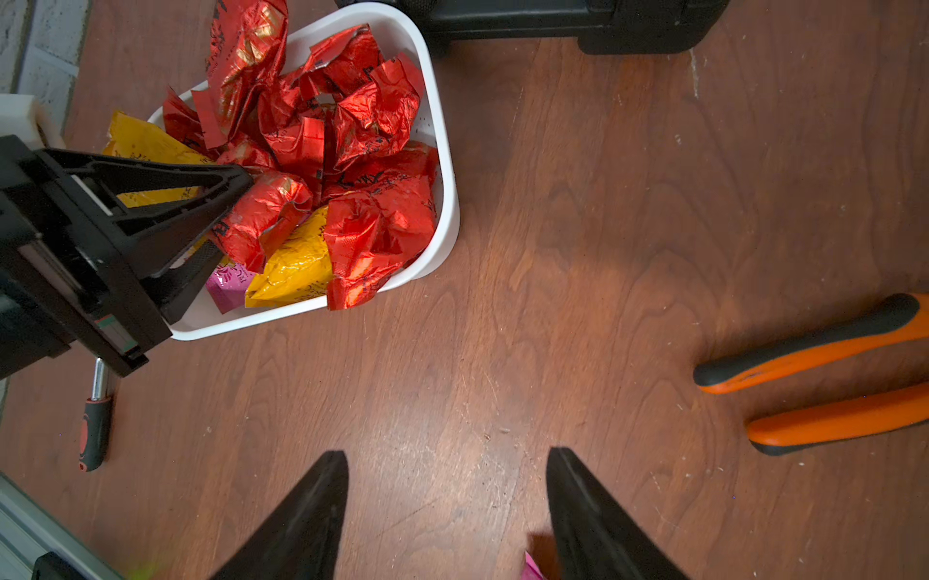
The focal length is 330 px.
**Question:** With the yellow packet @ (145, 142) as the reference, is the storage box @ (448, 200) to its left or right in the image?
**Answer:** right

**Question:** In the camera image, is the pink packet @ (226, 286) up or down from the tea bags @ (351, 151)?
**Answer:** down

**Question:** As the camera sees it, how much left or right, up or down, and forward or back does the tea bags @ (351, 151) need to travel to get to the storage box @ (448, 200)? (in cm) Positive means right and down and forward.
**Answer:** (6.0, 3.6, -3.0)

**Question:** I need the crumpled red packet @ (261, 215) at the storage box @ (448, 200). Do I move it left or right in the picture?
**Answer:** right

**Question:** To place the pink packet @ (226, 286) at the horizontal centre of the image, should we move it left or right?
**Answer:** right

